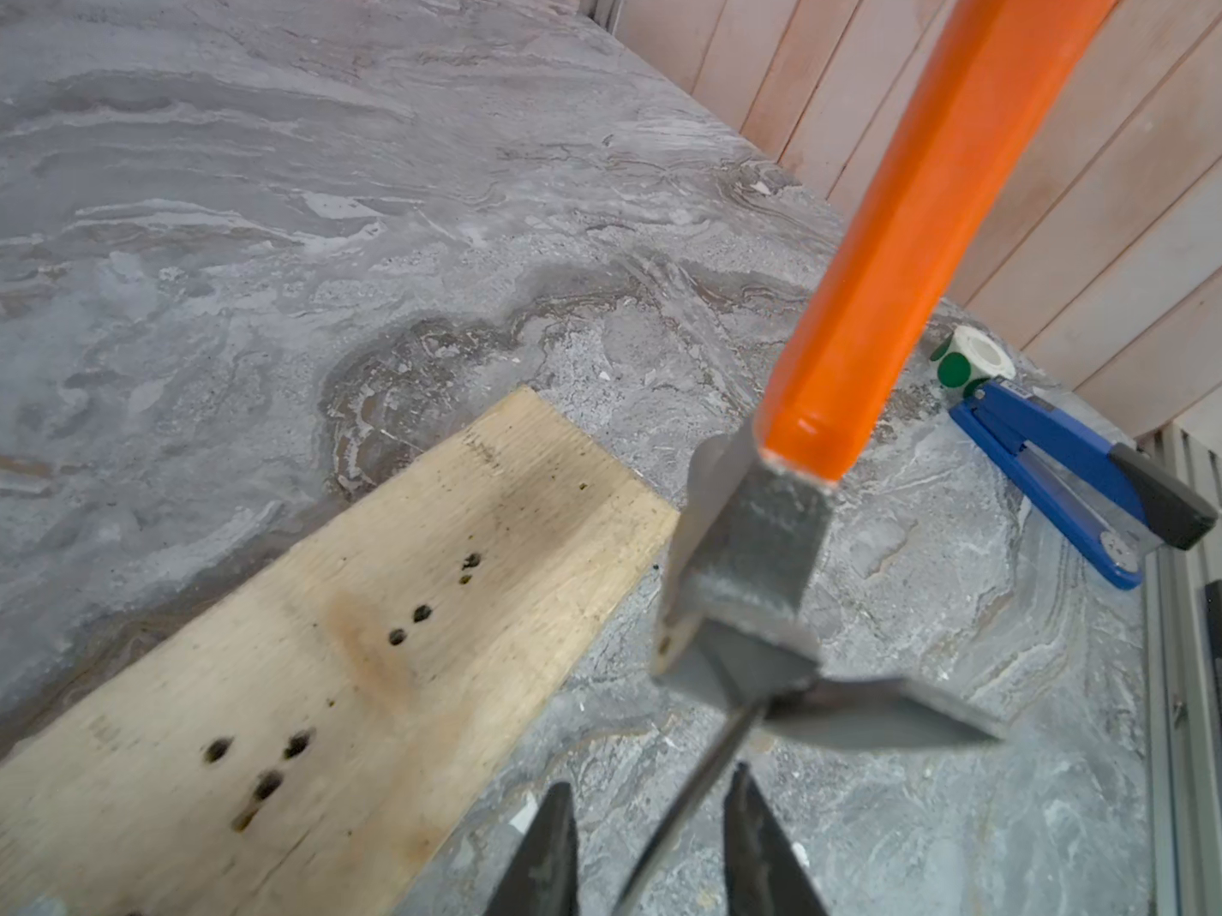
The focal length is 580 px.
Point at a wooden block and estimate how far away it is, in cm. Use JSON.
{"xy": [108, 812], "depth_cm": 11.6}
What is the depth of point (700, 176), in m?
0.47
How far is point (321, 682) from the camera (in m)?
0.14
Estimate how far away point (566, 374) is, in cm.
29.0
